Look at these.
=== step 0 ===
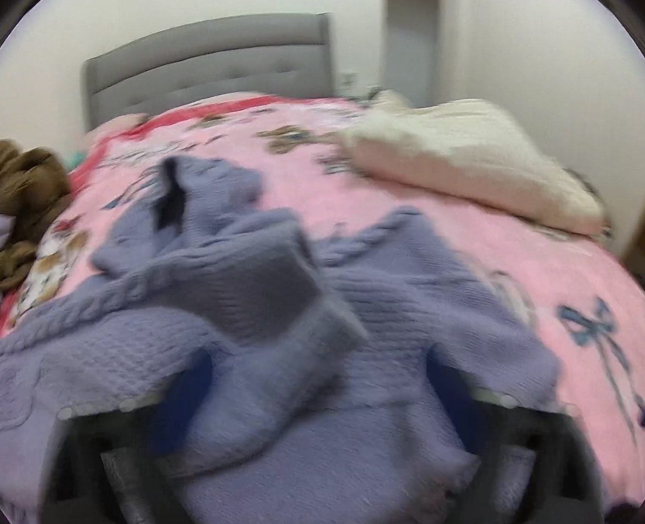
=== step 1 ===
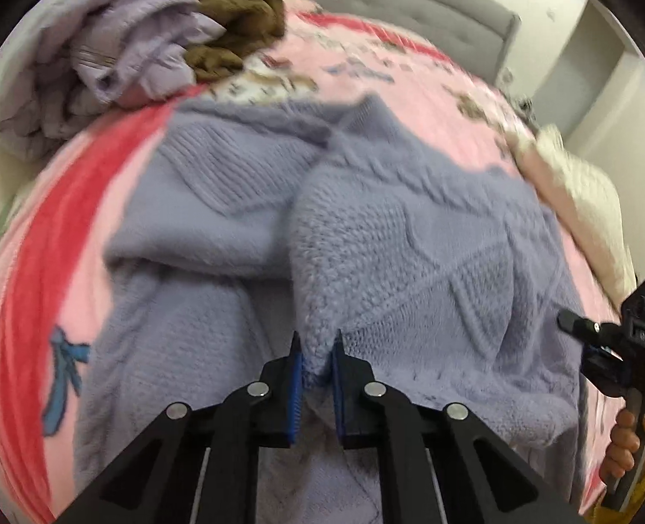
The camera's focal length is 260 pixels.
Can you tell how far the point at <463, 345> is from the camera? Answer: Relative to the camera, the point at <463, 345> sits at a depth of 15.1 centimeters.
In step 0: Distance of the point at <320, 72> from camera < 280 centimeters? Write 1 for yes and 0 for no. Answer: 1
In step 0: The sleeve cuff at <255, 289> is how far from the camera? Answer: Along the camera's viewing axis, the sleeve cuff at <255, 289> is 12.1 centimeters out.
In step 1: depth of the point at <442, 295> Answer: The distance between the lens and the point at <442, 295> is 14.8 centimeters.
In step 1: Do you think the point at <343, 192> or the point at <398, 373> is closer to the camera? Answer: Checking the point at <343, 192> against the point at <398, 373>, the one with less depth is the point at <398, 373>.
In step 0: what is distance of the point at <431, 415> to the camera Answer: The depth of the point at <431, 415> is 11.0 centimeters.
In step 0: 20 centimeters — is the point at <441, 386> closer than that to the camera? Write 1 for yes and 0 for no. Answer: 1
